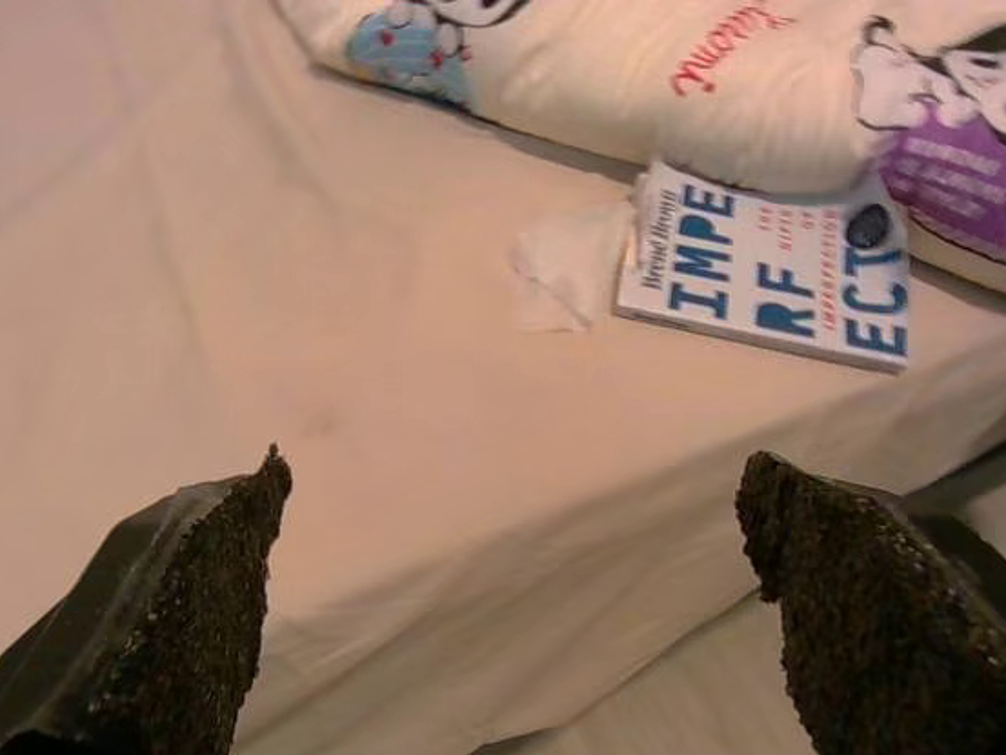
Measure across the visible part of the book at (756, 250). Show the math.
Real size: about 19.9 cm
Opposite edges: (634, 228), (906, 278)
Size in pixels = sqrt((906 - 634)^2 + (278 - 228)^2) = 277 px
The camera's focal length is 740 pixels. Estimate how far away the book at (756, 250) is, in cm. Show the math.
Distance from the camera = focal length * real size / size in pixels = 740 * 19.9 / 277 = 53.2 cm
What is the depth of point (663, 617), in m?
0.600
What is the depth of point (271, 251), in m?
0.579
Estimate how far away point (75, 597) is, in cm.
7.1
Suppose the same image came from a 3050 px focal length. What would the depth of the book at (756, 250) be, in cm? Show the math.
Distance from the camera = focal length * real size / size in pixels = 3050 * 19.9 / 277 = 219.1 cm
